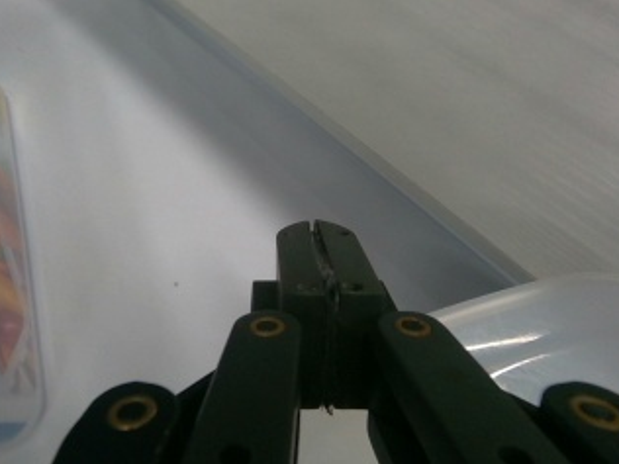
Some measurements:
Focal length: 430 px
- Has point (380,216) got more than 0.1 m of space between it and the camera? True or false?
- True.
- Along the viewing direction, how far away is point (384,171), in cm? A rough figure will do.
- Close to 17 cm.
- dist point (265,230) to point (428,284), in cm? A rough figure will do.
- roughly 7 cm
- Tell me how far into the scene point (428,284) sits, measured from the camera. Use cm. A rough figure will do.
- I'd estimate 17 cm.
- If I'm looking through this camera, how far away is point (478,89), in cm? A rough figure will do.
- Close to 18 cm.
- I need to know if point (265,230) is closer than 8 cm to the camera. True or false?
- False.
